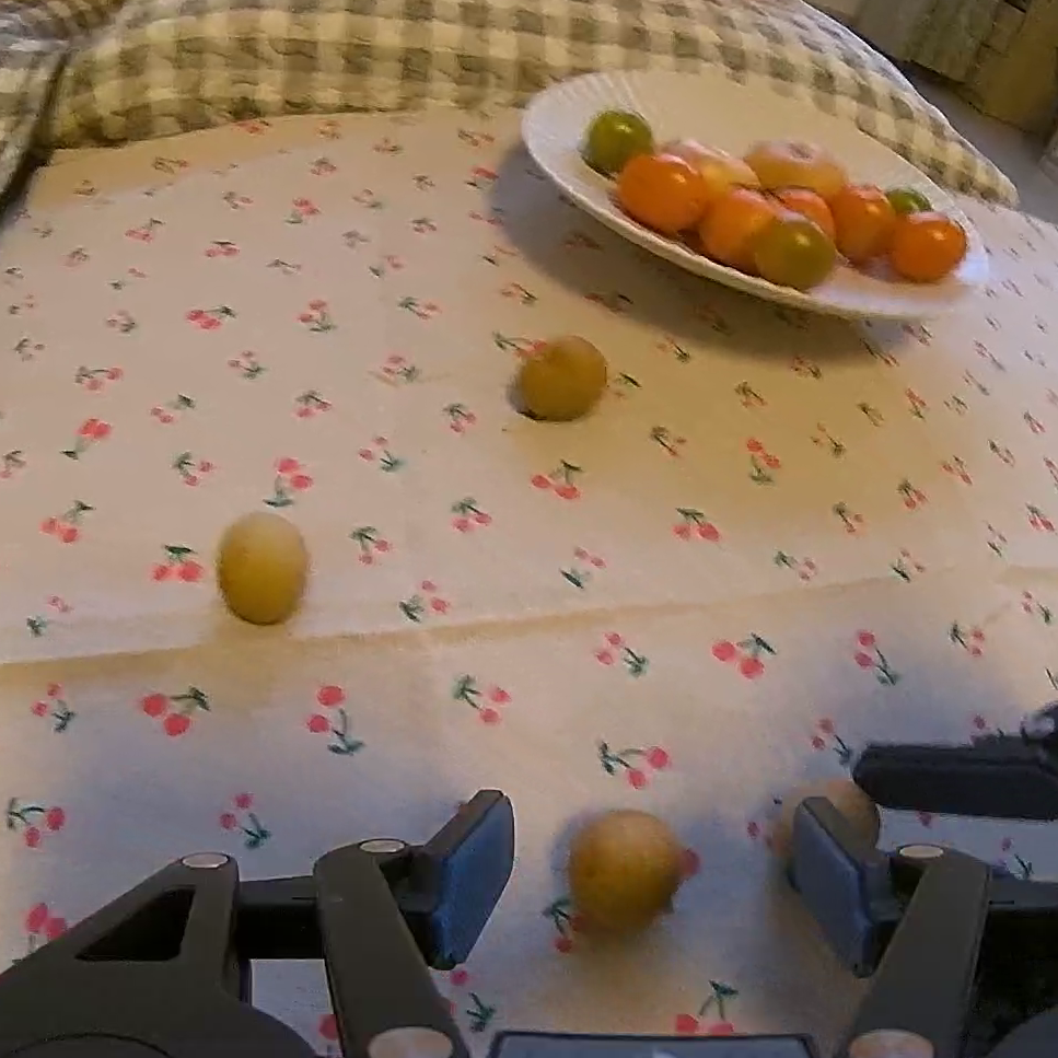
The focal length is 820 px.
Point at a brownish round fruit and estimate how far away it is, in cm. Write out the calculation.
Position in the image: (625, 857)
Edges: (568, 872), (682, 872)
Apparent size = 682 − 568 = 114 px
True size ≈ 2.5 cm
Distance = focal length × true size / apparent size = 820 × 2.5 / 114 = 18.0 cm
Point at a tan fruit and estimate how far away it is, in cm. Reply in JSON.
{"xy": [260, 560], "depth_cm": 18.5}
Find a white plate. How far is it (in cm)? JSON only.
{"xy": [717, 111], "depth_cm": 36.0}
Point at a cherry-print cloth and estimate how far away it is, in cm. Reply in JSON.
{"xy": [807, 541], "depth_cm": 25.8}
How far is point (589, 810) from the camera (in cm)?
19.3
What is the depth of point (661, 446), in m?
0.264
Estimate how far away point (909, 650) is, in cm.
24.4
